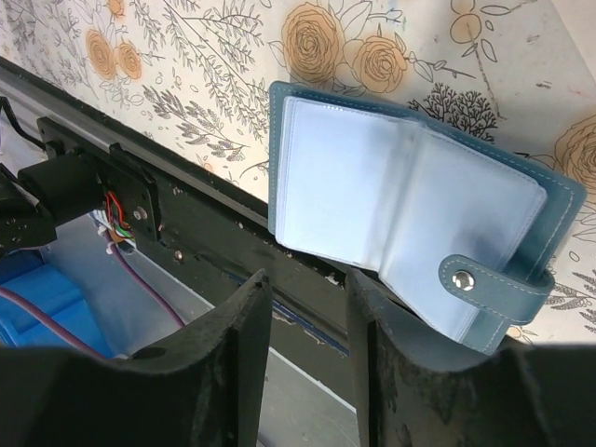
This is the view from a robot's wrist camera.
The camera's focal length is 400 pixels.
If the holder at column 405, row 209 were dragged vertically to the bottom of the photo, would the bottom-left quarter contain it?
[A] yes [B] no
B
Which direction, left or right, do you sweep the black rail at column 191, row 200 to get it closer to the gripper, as the camera sees it?
[A] left [B] right
B
Which way should I slide the picture under the crop box to centre the holder at column 405, row 209, left or right?
[A] left [B] right
A
To move the black rail at column 191, row 200 toward the frame edge it is already nearest, should the wrist yaw left or right?
[A] left [B] right
B
